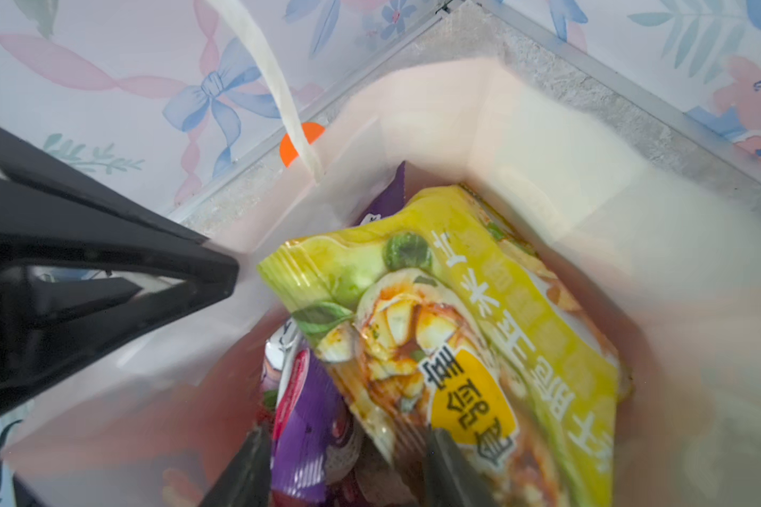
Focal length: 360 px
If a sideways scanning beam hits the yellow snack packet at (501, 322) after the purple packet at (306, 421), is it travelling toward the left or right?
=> right
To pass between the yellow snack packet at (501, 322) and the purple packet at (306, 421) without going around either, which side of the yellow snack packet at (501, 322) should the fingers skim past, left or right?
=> left
